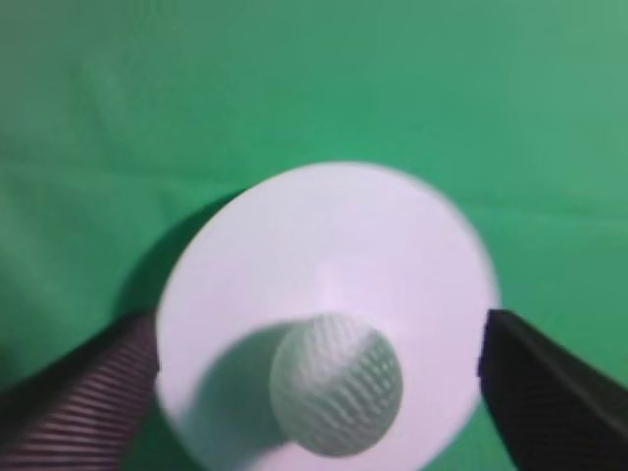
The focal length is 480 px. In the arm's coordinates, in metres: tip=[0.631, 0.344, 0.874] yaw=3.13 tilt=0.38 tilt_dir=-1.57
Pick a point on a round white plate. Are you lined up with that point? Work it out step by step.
Round white plate: at (335, 235)
Going straight down, the gripper lands at: (321, 307)
Error right in the picture ≈ 0.005 m
Error up in the picture ≈ 0.026 m
Picture right, in the arm's axes = (cos(yaw), sin(yaw)) = (cos(3.13), sin(3.13)) = (-1.000, 0.012)
Picture up, in the arm's axes = (-sin(yaw), cos(yaw)) = (-0.012, -1.000)
Move = error right × picture right + error up × picture up = 0.005 × (-1.000, 0.012) + 0.026 × (-0.012, -1.000) = (-0.005, -0.026) m
Goal = tip + move = (0.631, 0.344) + (-0.005, -0.026) = (0.626, 0.318) m
Length of the move = √((-0.005)² + (-0.026)²) = 0.026 m
Lined up (within 0.02 m)? 0.026 ≥ 0.02, so no
